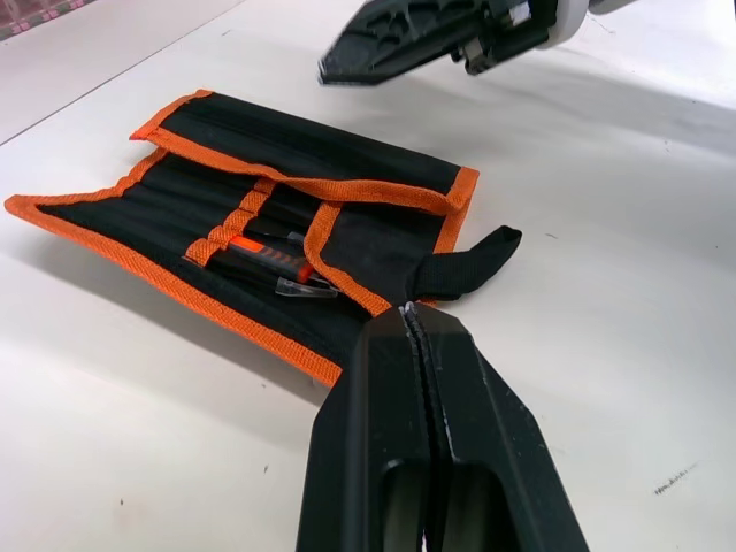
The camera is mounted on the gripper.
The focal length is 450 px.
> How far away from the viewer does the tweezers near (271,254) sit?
19.1 centimetres
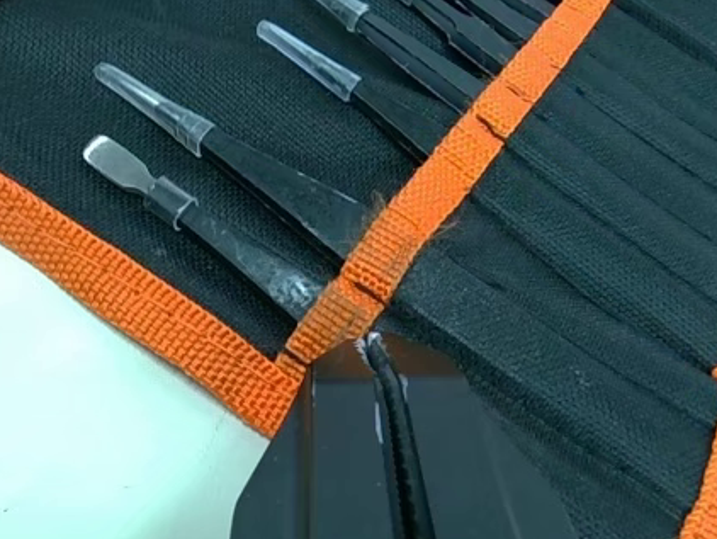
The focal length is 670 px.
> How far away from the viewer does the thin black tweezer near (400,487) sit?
6.5 centimetres
